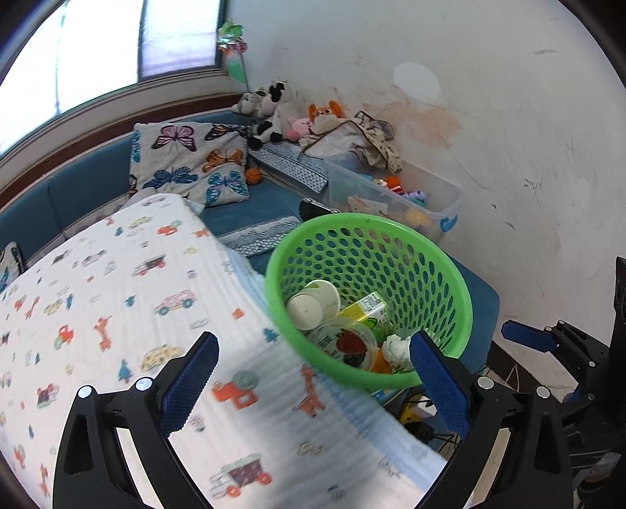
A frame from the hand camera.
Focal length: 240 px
Pick the nearer of pixel [450, 161] and the basket near [462, 298]. Reply in plain English.
Answer:
the basket near [462, 298]
Does pixel [368, 190] lie beyond 50 inches of the camera? Reply YES or NO.
Answer:
NO
Estimate the camera's range to pixel [466, 362]. Reply in plain English.
Answer:
Approximately 20.8 inches.
